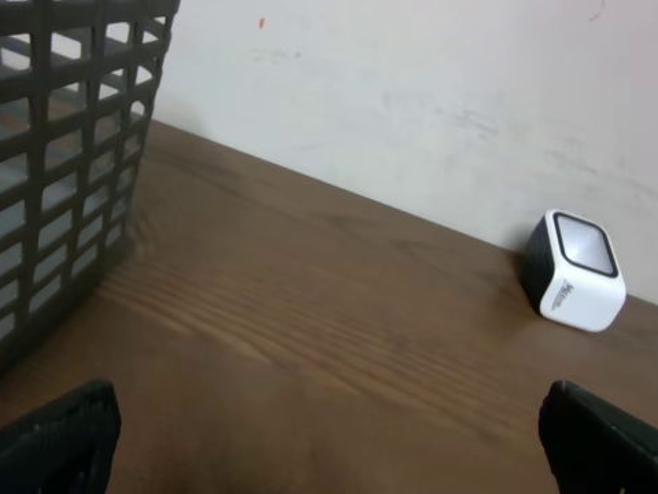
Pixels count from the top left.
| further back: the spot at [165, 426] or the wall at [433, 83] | The wall at [433, 83]. |
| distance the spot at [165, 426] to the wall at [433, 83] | 0.469 m. |
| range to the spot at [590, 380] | 0.424 m. |
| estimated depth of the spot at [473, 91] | 0.536 m. |
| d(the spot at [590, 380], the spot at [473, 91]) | 0.343 m. |
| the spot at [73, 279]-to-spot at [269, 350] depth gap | 0.053 m. |
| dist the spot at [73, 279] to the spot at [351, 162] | 0.399 m. |
